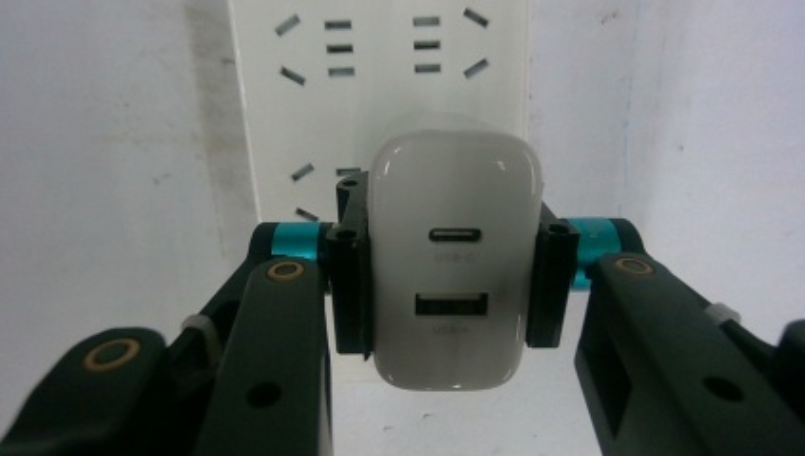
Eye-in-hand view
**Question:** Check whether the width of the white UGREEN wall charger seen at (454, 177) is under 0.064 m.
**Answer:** Yes.

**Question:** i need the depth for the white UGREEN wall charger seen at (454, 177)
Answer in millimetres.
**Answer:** The depth is 73 mm.

